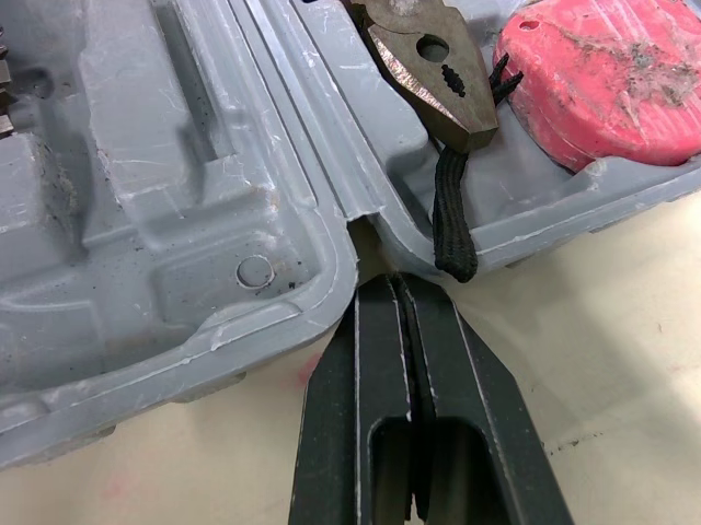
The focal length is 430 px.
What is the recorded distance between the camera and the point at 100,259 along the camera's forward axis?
0.294 ft

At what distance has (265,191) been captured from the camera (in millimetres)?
96

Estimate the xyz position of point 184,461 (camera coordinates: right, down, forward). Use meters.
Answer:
(-0.032, 0.038, 0.080)

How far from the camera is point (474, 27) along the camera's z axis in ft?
0.378

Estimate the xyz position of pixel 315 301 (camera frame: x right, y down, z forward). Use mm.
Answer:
(-6, 7, 77)

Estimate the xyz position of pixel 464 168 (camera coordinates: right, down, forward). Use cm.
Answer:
(2.8, -2.3, 10.4)

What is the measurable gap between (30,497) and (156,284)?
43 millimetres

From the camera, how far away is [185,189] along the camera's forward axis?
0.298 feet

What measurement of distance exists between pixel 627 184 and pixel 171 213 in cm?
10.3

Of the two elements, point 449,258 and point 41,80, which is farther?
point 41,80

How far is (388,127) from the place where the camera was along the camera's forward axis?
0.322 feet

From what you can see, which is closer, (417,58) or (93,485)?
(93,485)

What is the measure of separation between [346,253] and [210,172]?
3.8 cm

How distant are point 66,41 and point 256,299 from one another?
8.7 centimetres

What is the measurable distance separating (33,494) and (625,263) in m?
0.134

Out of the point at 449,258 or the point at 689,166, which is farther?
the point at 689,166

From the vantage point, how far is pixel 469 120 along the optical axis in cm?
10.0

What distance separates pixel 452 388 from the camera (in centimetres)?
6.2

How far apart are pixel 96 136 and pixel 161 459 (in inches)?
2.68

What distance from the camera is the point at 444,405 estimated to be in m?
0.059

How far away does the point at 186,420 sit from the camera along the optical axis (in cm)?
8.3
